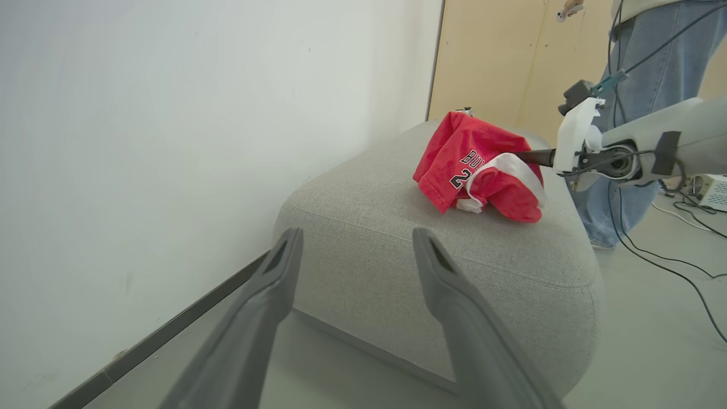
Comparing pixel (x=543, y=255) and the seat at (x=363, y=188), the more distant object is the seat at (x=363, y=188).
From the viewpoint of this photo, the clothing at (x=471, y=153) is 0.408 m away.
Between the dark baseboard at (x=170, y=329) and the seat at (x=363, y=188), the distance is 0.543 m.
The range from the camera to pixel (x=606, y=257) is 0.959 m.
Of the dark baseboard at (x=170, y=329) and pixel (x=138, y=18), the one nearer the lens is pixel (x=138, y=18).
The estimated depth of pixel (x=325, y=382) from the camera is 0.577 m.
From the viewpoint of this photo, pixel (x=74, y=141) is 0.393 m away.
